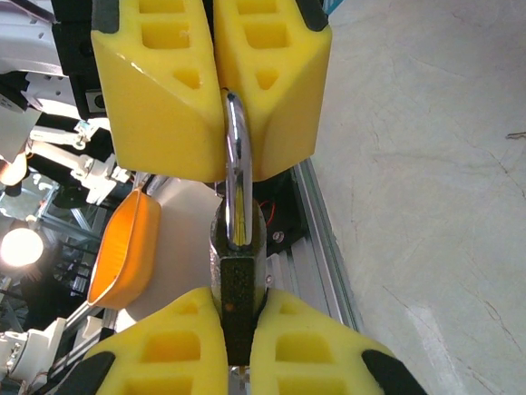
[INFO] the shackle at 234,160 estimated length: 30 millimeters
[INFO] distance between the lock at 238,291 and the shackle at 234,160: 29 millimeters
[INFO] the shackle at 234,160 range from camera: 65 millimeters
[INFO] the lock at 238,291 z-depth: 75 millimeters
